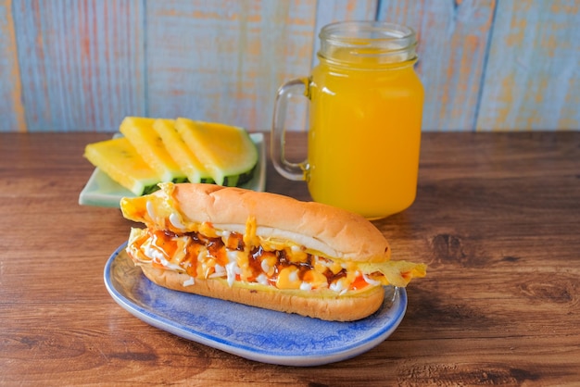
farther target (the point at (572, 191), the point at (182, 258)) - The point at (572, 191).
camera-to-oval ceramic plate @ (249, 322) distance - 0.605 meters.
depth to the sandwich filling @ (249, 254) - 0.616 meters.
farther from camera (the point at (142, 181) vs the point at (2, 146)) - The point at (2, 146).
